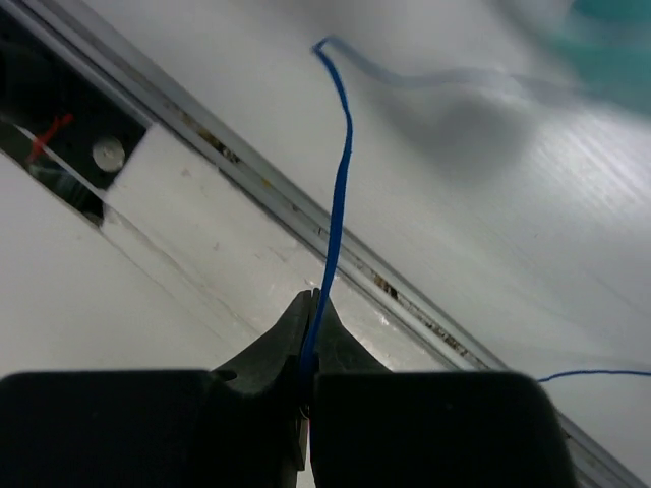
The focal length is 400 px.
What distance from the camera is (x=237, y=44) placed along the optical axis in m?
0.327

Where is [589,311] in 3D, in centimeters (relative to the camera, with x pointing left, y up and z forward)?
(-21.1, -5.2, 32.1)

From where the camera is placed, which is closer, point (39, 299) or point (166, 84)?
point (166, 84)

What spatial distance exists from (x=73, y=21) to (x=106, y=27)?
3.1 cm

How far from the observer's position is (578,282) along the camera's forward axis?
31.8 centimetres

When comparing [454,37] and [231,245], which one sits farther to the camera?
[231,245]

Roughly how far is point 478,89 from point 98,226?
1.157 ft

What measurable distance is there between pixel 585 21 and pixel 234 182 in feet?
0.969

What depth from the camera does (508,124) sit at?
0.308 m

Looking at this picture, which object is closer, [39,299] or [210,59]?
[210,59]

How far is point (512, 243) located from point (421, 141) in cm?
10.9

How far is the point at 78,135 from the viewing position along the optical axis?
0.352 metres

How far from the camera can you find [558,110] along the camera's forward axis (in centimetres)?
30.1

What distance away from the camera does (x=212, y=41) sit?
330 millimetres

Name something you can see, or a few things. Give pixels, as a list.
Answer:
- blue cord [345, 153]

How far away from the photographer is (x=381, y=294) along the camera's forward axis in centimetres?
34.4

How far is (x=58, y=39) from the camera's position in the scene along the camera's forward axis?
0.349 m

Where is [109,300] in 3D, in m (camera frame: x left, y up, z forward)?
(0.209, -0.051, 0.383)
